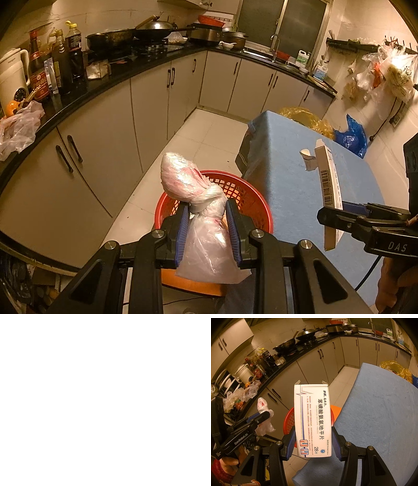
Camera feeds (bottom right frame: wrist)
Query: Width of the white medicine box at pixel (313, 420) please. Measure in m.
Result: My estimate is 0.049 m.
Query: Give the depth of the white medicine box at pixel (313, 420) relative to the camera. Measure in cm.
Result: The camera is 10.3 cm from the white medicine box at pixel (313, 420).
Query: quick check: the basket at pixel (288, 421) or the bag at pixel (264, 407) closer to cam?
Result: I'd say the bag.
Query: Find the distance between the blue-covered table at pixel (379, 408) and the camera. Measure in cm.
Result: About 21.9 cm.
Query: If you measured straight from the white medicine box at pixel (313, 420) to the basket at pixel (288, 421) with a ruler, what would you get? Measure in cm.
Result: It comes to 26.2 cm.
